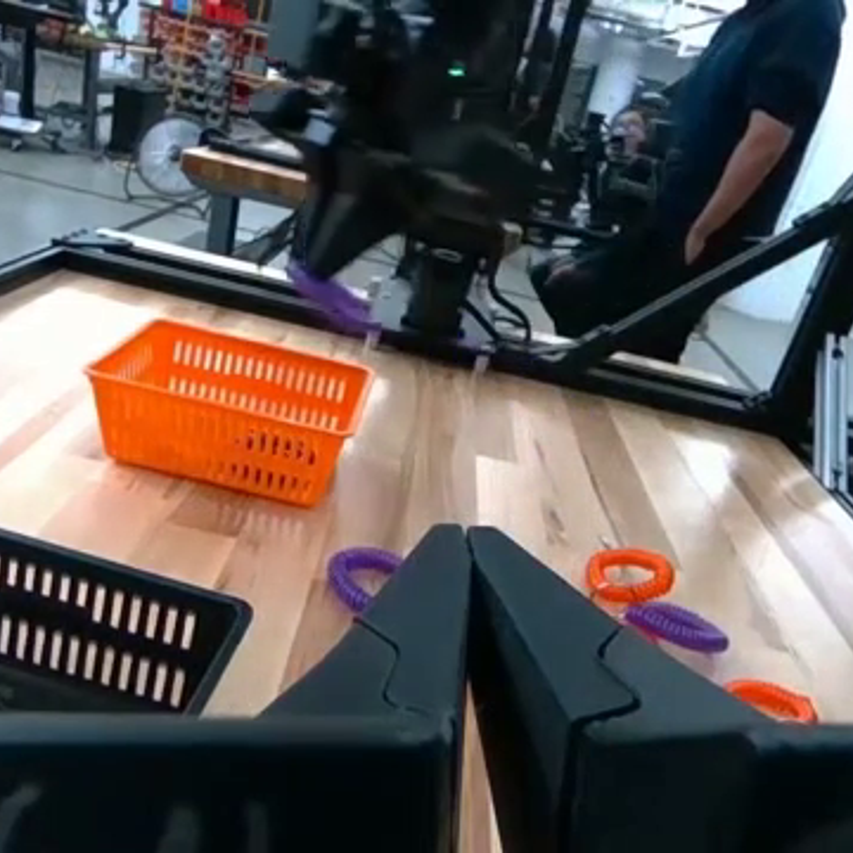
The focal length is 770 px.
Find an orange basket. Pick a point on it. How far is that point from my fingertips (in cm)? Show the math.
Where the fingertips would meet: at (477, 568), depth ≈ 11.0 cm
Orange basket: at (228, 411), depth ≈ 41.8 cm
Ahead = object depth − fingertip depth = 41.8 − 11.0 = 30.8 cm
Right of the fingertips ≈ -10.6 cm
Down from the fingertips ≈ -3.2 cm
Total distance = √(ahead² + right² + down²) = √(30.8² + (-10.6)² + (-3.2)²) = 32.7 cm
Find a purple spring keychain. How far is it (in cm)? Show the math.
Position in the image: (662, 617)
Opposite edges: (630, 608), (728, 644)
Span in the image = √((728 − 630)² + (644 − 608)²) = 104 px
Physical span ≈ 5.1 cm
Distance from the camera = focal length × physical span / span in the image = 770 × 5.1 / 104 = 37.8 cm
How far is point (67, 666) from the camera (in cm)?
28.9
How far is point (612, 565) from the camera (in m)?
0.452
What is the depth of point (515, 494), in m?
0.529
